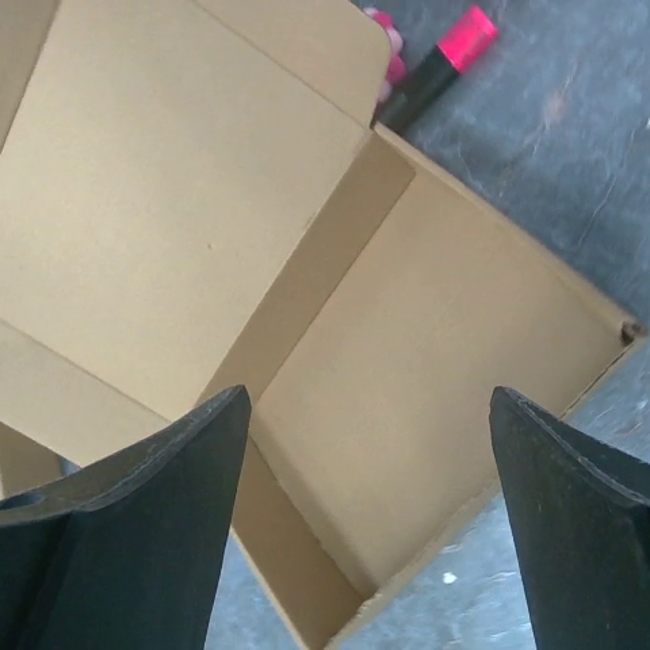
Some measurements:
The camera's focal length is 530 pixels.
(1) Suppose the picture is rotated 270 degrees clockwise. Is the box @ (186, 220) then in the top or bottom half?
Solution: bottom
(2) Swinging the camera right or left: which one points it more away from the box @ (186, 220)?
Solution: right
